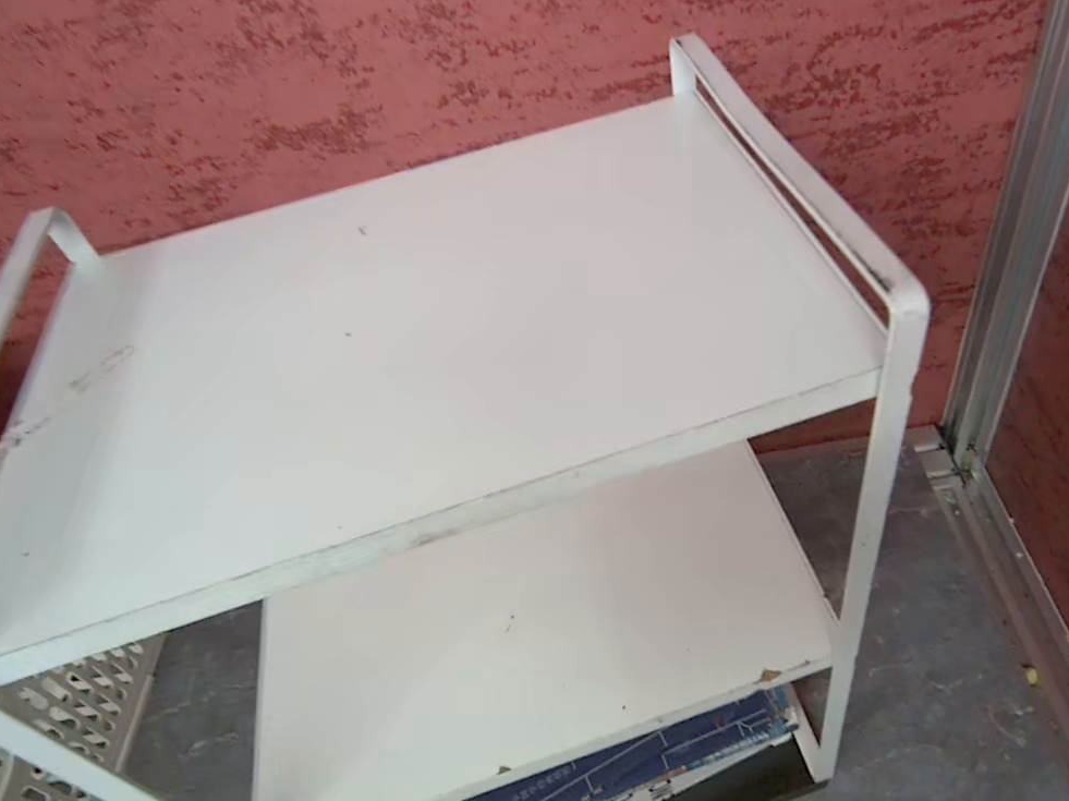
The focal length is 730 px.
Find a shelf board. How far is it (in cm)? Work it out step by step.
Pixel: (530, 639)
Edge pixels: (258, 736), (796, 544)
Span in pixels = sqrt((796 - 258)^2 + (736 - 544)^2) = 571 px
True span: about 28.9 cm
Distance = focal length * true span / span in pixels = 730 * 28.9 / 571 = 36.9 cm
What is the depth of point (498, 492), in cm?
21.4
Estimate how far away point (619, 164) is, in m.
0.318
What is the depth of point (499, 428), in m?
0.229
